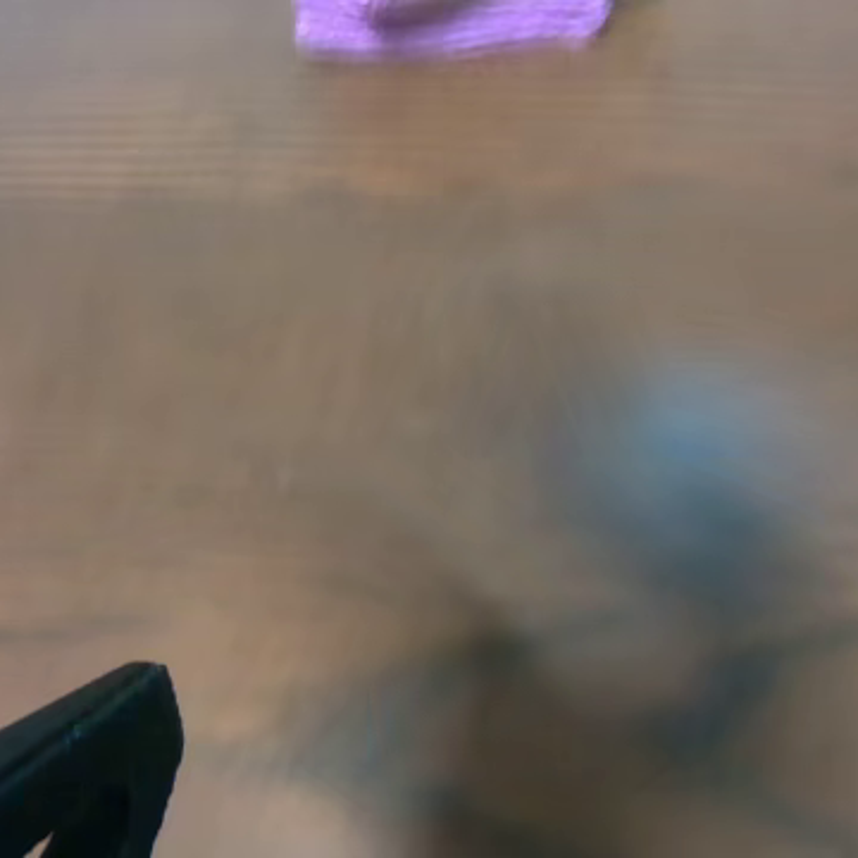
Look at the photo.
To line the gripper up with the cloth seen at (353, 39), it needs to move 81 mm to the left.
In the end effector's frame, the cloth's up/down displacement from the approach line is 78 mm up.
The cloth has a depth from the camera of 360 mm.
